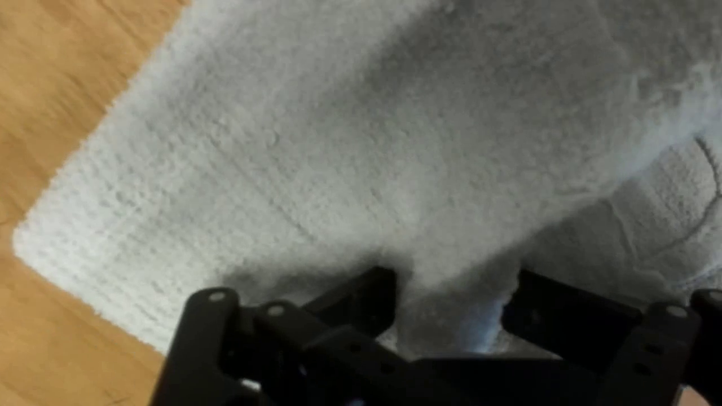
Which object, the surface at x=74, y=225 or the surface at x=242, y=98, has more distance to the camera?
A) the surface at x=74, y=225
B) the surface at x=242, y=98
A)
distance from camera to the surface at x=64, y=331?
A) 16.3 cm
B) 9.1 cm
A)
Camera-to-surface at x=592, y=385 range?
A) 23.2 cm
B) 7.5 cm
C) 40.9 cm
D) 13.2 cm
B)
What's the camera depth reading for the surface at x=511, y=102?
A) 6.3 cm
B) 20.4 cm
C) 11.3 cm
C)
Estimate the camera's range to the surface at x=664, y=88.
A) 11.0 cm
B) 22.5 cm
C) 5.3 cm
A)
Tell me the distance from the viewpoint to the surface at x=691, y=300.
A) 20.1 cm
B) 11.7 cm
B)
